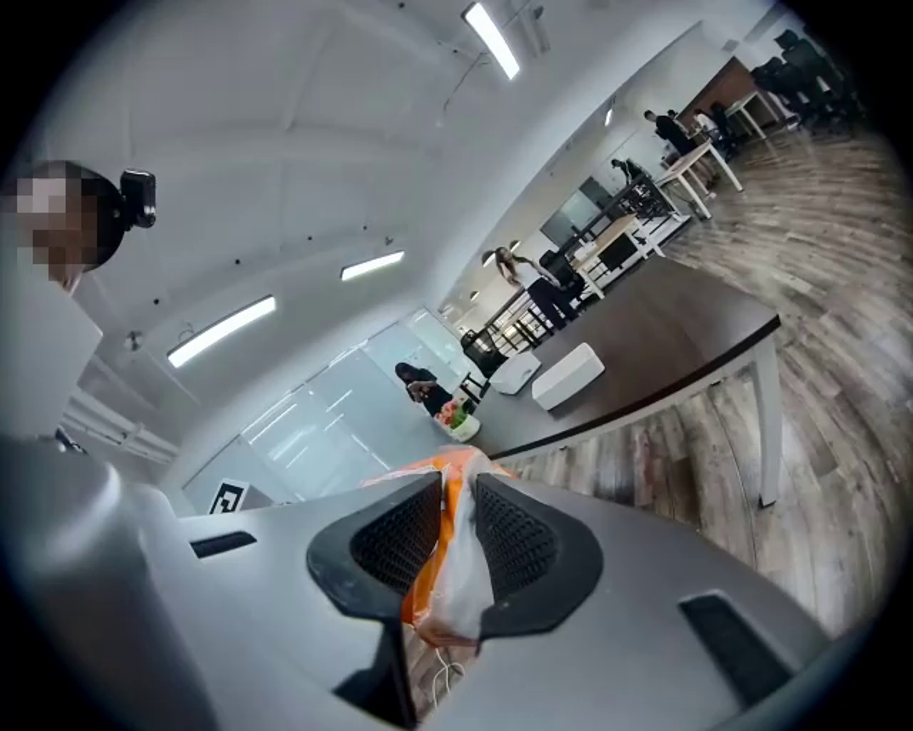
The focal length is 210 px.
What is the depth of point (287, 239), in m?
2.046
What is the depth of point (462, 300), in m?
5.574
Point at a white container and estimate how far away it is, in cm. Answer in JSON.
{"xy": [547, 394], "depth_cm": 57.8}
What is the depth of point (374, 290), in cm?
389.1
